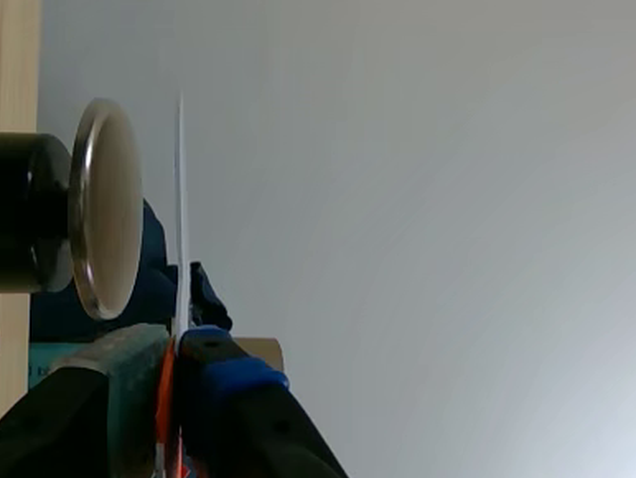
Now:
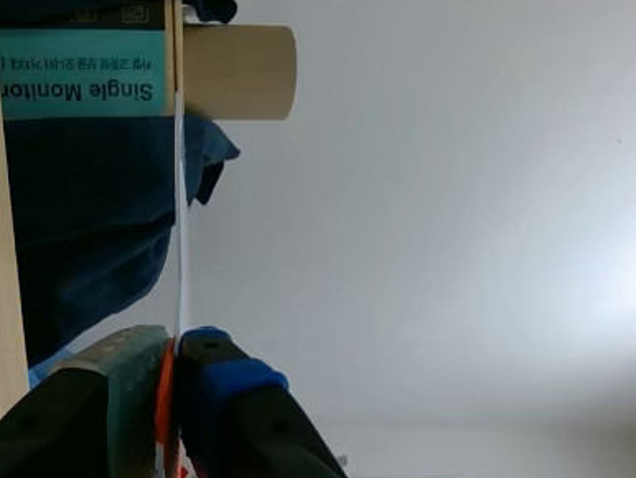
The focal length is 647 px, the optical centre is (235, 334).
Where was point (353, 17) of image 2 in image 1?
[333, 318]
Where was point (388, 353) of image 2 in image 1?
out of view
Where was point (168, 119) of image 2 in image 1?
hidden
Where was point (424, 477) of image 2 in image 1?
out of view
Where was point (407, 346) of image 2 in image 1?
out of view
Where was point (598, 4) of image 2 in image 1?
[543, 306]
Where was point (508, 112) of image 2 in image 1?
[481, 395]
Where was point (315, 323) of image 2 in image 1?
out of view
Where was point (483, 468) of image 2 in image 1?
out of view
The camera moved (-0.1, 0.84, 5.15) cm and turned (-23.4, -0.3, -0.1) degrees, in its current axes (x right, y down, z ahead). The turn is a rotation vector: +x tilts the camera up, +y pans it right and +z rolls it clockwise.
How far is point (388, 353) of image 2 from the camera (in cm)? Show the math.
Same point in image 1: out of view, so can't triangulate
Depth ≈ 194.3 cm
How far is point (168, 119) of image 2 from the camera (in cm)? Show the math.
Same point in image 1: hidden, so can't triangulate
Depth ≈ 51.3 cm
